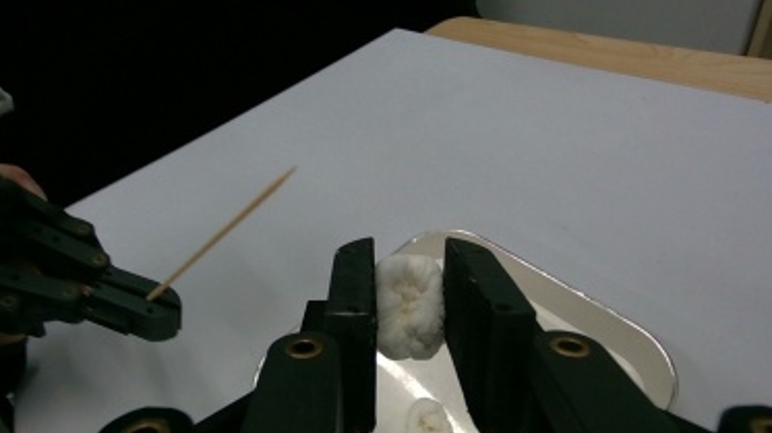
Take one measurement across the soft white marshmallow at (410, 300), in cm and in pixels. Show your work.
Actual span ≈ 2.2 cm
Edge pixels: (410, 255), (410, 357)
Apparent span = 357 - 255 = 102 px
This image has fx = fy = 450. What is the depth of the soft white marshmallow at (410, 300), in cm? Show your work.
Depth = focal length × actual span / apparent span = 450 × 2.2 / 102 = 9.7 cm
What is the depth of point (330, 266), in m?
0.30
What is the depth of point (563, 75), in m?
0.39
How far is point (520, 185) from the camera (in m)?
0.30
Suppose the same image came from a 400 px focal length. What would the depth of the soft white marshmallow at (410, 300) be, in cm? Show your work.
Depth = focal length × actual span / apparent span = 400 × 2.2 / 102 = 8.6 cm
